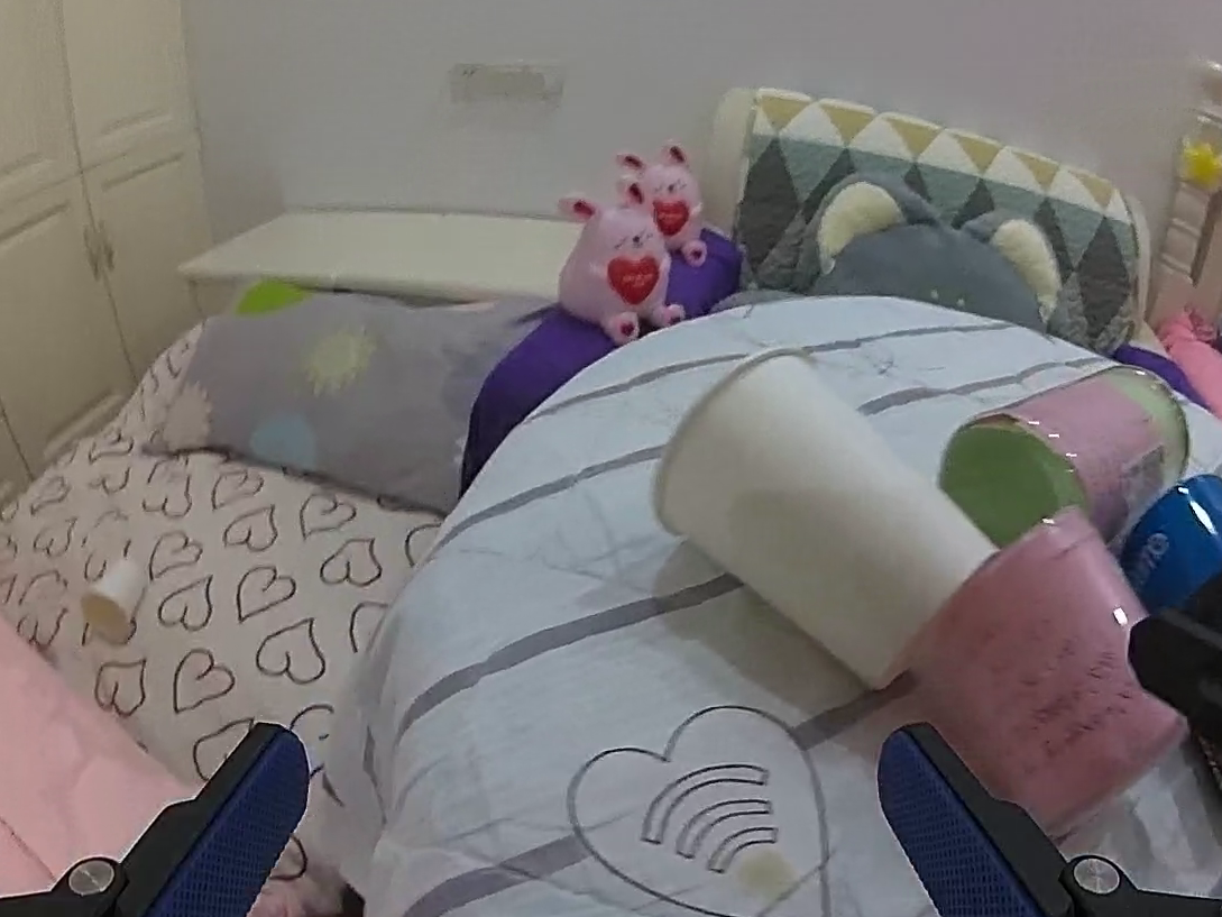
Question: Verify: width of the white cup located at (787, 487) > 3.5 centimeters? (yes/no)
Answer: yes

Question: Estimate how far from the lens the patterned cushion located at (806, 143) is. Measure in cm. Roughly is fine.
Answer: 89 centimeters

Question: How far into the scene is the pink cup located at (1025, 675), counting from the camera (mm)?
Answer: 139 millimeters

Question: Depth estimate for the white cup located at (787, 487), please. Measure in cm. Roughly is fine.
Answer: 18 centimeters

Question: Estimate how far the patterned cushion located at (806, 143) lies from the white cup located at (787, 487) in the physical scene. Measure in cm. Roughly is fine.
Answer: 96 centimeters

